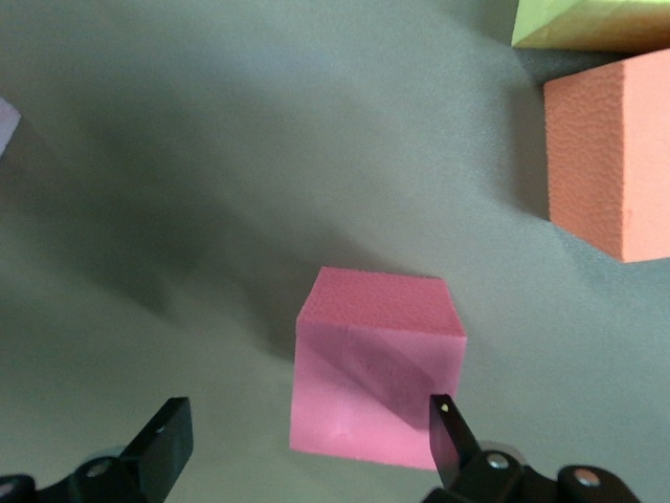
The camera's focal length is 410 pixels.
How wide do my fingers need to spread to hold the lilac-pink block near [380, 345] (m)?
Around 0.057 m
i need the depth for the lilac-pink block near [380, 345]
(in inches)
Around 5.5 in
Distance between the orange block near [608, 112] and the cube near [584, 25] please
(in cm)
Around 3.1 cm
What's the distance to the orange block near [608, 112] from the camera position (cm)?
Around 11.9 cm
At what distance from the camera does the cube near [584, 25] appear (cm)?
Around 12.6 cm
